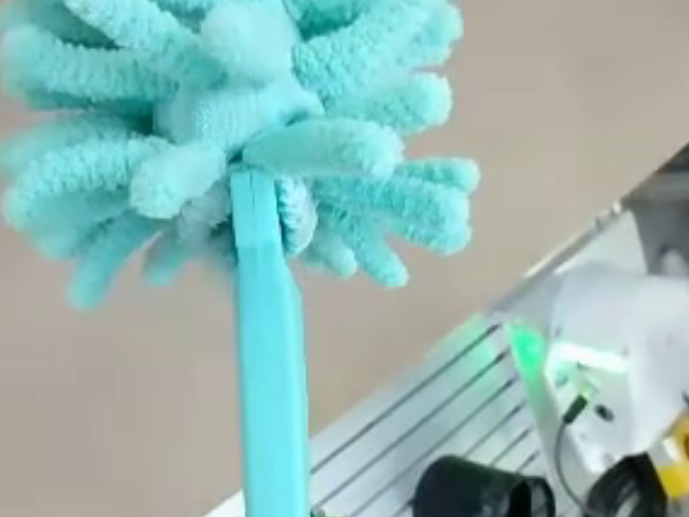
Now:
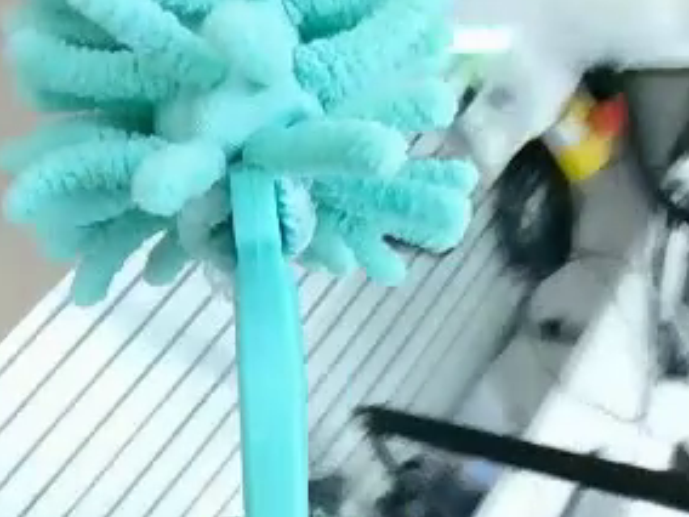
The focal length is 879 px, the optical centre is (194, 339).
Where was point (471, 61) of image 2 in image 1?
[589, 372]
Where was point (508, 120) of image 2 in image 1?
[611, 431]
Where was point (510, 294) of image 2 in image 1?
out of view
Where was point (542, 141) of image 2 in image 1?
[641, 455]
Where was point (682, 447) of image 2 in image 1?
out of view
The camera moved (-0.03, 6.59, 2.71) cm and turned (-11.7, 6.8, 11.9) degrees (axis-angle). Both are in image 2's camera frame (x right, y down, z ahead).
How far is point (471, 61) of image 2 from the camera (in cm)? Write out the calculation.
Same point in image 1: (589, 372)
Lens distortion: too large to triangulate
Estimated depth ~ 78.1 cm
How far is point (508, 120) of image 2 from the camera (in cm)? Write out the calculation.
Same point in image 1: (611, 431)
Lens distortion: too large to triangulate
Estimated depth ~ 83.1 cm
